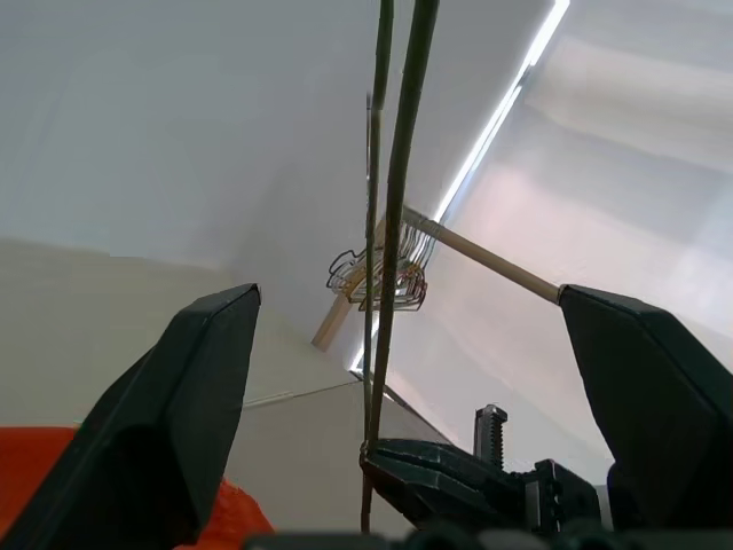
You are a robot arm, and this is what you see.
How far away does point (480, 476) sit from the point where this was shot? 17.9 cm
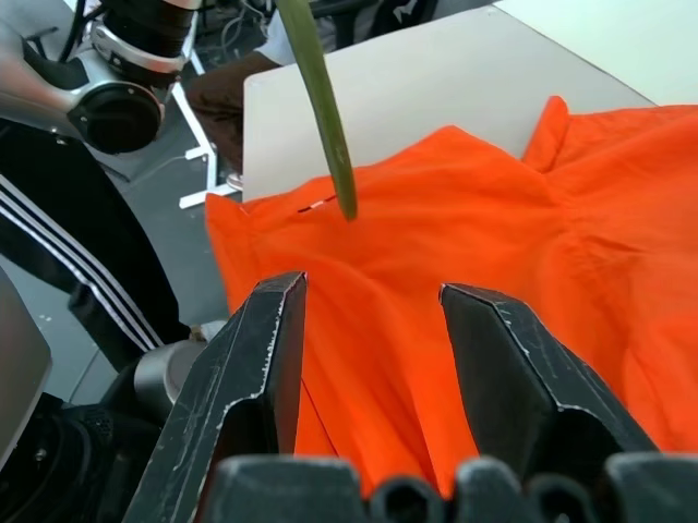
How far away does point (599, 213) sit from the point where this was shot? 27.0 cm
